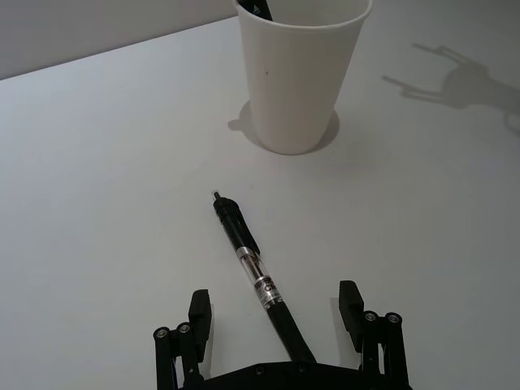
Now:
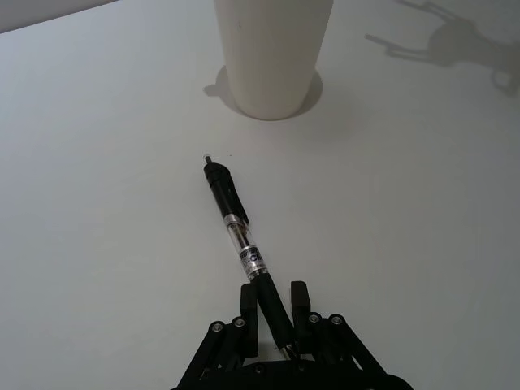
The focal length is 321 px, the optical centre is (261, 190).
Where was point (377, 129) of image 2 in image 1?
[392, 167]
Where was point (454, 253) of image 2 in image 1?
[468, 293]
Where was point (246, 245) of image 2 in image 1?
[260, 276]
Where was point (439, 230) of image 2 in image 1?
[453, 269]
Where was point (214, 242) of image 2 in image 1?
[233, 271]
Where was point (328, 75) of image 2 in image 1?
[346, 114]
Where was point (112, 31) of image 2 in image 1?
[146, 66]
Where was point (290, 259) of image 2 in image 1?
[306, 291]
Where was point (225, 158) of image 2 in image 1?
[246, 189]
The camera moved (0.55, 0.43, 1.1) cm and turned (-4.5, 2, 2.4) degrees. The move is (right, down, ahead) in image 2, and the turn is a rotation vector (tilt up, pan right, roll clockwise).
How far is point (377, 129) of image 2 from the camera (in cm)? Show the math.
Same point in image 1: (392, 167)
Lens distortion: small
Without the rotation = (392, 167) rotated by (4.5, -2, -2.4) degrees = (379, 137)
Shift in y = 137 - 129 = 8 px, too small to triangulate
Depth ~ 25.8 cm
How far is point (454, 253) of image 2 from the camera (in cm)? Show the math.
Same point in image 1: (468, 293)
Lens distortion: small
Without the rotation = (468, 293) rotated by (4.5, -2, -2.4) degrees = (452, 256)
Shift in y = 256 - 253 = 3 px, too small to triangulate
Depth ~ 20.7 cm
